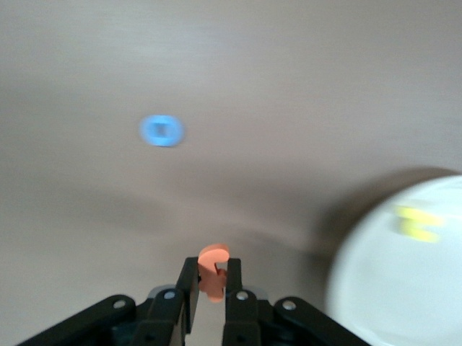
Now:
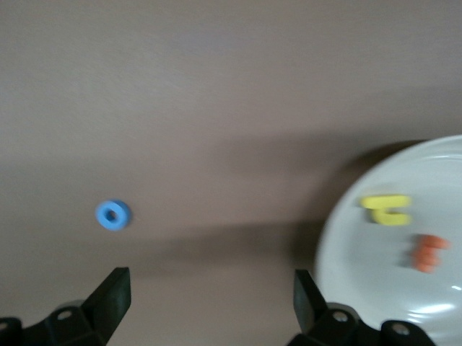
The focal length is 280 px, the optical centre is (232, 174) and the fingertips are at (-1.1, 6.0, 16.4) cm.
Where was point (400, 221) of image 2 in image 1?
[427, 238]
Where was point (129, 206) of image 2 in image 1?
[182, 129]
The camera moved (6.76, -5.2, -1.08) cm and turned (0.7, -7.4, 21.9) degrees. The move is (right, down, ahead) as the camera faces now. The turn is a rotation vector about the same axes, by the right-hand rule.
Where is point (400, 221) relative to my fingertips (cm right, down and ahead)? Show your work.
Same point in image 1: (427, 238)
Lens distortion: small
Corrected for the turn = (427, 238) rotated by (-0.7, 7.4, -21.9) degrees = (498, 155)
Shift in x = 498 − 400 = 98 px
Pixels from centre = 498 − 232 = 266 px
Depth = (focal length × move right − pixels from centre × move ahead) / shift = (280 × 6.76 − 266 × (-1.08)) / 98 = (1892.8 − (-287.28)) / 98 = 2180.08 / 98 = 22.2 cm
Right of the camera = (x − centre x) × depth / focal length = (400 − 232) × 22.2 / 280 = 13.3 cm
Down from the camera = (y − centre y) × depth / focal length = (221 − 174) × 22.2 / 280 = 3.7 cm
From the fingertips = (right, down, depth) − fingertips = (13.3, 3.7, 22.2) − (-1.1, 6.0, 16.4) = (14.4, -2.3, 5.8) cm
If I closed now, would that point be between the fingertips? no
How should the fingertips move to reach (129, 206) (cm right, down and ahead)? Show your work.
Same point in image 1: (182, 129)
Lens distortion: small
Corrected for the turn = (182, 129) rotated by (-0.7, 7.4, -21.9) degrees = (206, 148)
Shift in x = 206 − 129 = 77 px
Pixels from centre = 206 − 232 = -26 px
Depth = (focal length × move right − pixels from centre × move ahead) / shift = (280 × 6.76 − (-26) × (-1.08)) / 77 = (1892.8 − 28.08) / 77 = 1864.72 / 77 = 24.2 cm
Right of the camera = (x − centre x) × depth / focal length = (129 − 232) × 24.2 / 280 = -8.9 cm
Down from the camera = (y − centre y) × depth / focal length = (206 − 174) × 24.2 / 280 = 2.8 cm
From the fingertips = (right, down, depth) − fingertips = (-8.9, 2.8, 24.2) − (-1.1, 6.0, 16.4) = (-7.8, -3.2, 7.8) cm
If I closed now, would that point be between the fingertips? no
